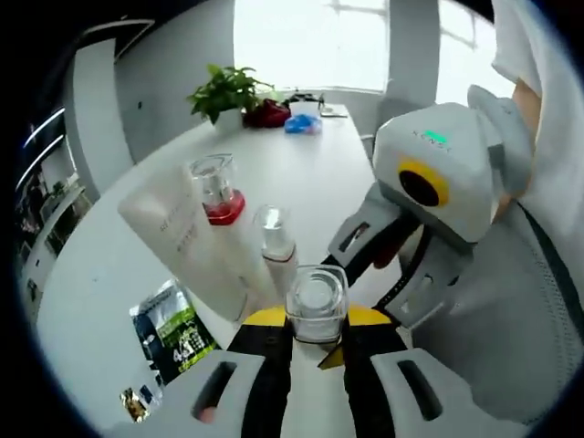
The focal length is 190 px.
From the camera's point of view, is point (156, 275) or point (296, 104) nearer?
point (156, 275)

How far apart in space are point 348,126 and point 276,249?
839 millimetres

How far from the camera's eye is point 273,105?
806 mm

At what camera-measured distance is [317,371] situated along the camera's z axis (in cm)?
15.6

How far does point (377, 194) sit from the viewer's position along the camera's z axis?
0.432 feet

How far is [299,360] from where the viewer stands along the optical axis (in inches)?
6.51

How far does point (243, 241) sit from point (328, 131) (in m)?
0.701

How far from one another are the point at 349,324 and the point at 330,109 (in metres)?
1.399

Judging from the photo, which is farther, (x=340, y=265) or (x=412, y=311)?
(x=340, y=265)

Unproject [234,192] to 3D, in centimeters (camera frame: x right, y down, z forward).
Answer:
(-6.6, -2.8, 15.9)

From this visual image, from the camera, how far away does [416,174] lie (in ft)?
0.230

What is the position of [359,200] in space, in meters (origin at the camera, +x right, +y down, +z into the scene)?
(0.097, -0.047, 0.367)

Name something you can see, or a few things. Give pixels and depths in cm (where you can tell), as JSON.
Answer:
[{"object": "small pump bottle", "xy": [276, 241], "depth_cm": 15.5}, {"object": "white tube", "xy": [186, 244], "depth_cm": 10.3}, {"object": "red collar", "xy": [224, 211], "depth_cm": 14.6}, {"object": "potted plant", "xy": [226, 91], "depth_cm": 61.7}, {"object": "long white table", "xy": [302, 182], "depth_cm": 42.0}, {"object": "clear cap", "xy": [317, 302]}]

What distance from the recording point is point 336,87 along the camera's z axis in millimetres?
1723

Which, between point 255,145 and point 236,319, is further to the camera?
point 255,145

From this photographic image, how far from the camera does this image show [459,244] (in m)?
0.084

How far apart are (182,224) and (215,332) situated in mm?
157

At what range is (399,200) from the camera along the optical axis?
0.112 m
